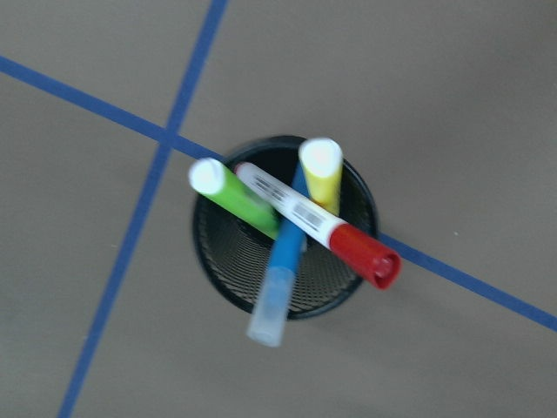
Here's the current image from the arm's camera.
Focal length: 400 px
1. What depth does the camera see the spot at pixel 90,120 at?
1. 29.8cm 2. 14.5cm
1
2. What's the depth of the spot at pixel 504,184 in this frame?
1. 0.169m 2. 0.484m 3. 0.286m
3
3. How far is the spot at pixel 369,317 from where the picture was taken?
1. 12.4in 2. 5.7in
1
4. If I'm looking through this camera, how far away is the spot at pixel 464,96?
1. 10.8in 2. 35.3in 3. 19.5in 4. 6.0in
1
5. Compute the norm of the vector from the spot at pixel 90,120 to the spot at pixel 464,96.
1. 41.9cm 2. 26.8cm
2
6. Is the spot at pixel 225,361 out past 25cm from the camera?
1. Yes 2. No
1
